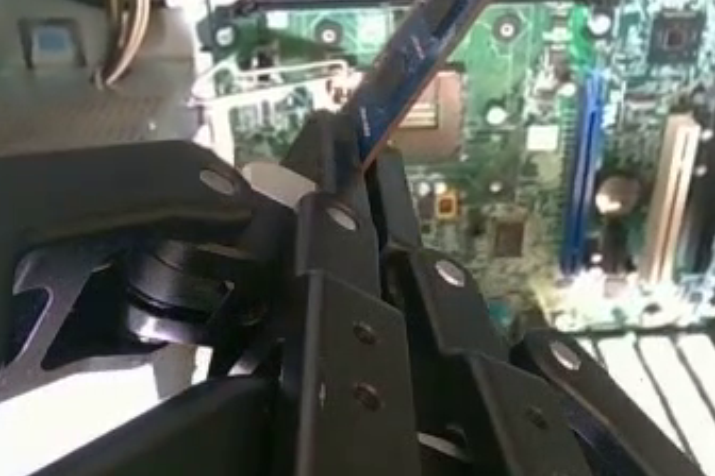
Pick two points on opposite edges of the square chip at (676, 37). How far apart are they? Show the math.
Physical size ~ 2.2 cm
Edges: (673, 64), (680, 12)
Size in pixels = sqrt((680 - 673)**2 + (64 - 12)**2) = 52 px
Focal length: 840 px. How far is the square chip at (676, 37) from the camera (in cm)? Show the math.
Distance from the camera = focal length * physical size / size in pixels = 840 * 2.2 / 52 = 35.5 cm
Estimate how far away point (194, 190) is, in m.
0.106
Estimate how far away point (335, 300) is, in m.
0.096
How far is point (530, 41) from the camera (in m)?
0.354
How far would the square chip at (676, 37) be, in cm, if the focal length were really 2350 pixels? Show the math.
Distance from the camera = focal length * physical size / size in pixels = 2350 * 2.2 / 52 = 99.4 cm
